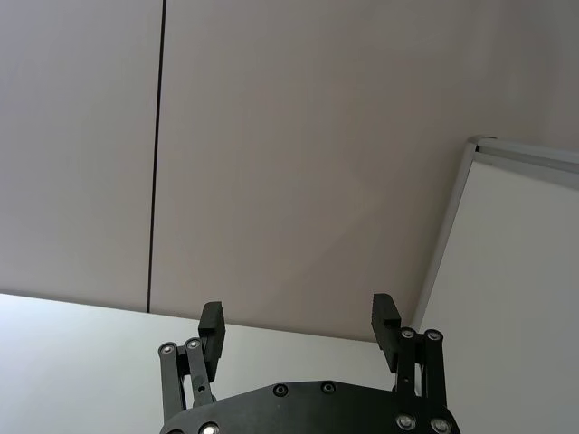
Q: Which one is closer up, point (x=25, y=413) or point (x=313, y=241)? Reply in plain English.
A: Between point (x=25, y=413) and point (x=313, y=241), the one more in the foreground is point (x=25, y=413).
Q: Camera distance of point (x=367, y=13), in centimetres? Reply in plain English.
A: Seen from the camera, point (x=367, y=13) lies at a depth of 43.8 cm.
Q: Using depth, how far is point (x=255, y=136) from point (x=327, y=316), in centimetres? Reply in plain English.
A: Measured in 3D, the distance from point (x=255, y=136) to point (x=327, y=316) is 30.5 cm.
